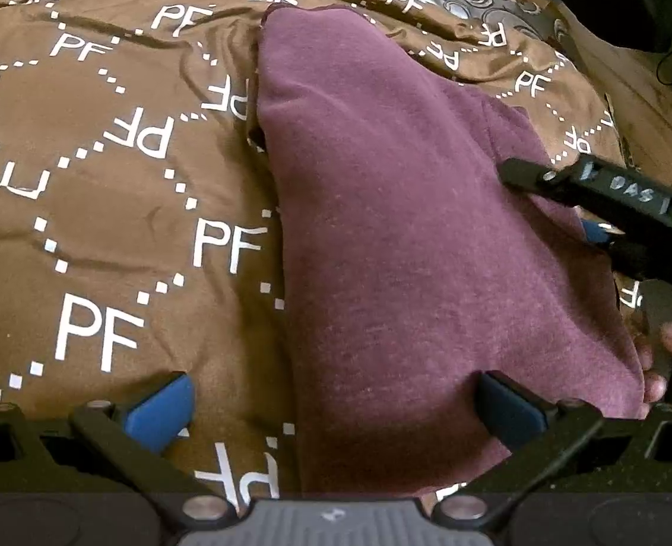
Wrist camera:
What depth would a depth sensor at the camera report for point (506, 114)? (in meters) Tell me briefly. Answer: Maybe 0.269 m.
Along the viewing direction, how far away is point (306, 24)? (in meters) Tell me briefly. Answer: Looks like 0.228 m.
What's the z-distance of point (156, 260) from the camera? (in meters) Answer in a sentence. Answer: Point (156, 260) sits about 0.165 m away.
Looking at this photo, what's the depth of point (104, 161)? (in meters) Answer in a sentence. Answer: I'd estimate 0.169 m.
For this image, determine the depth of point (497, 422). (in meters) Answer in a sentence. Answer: It's about 0.122 m away.
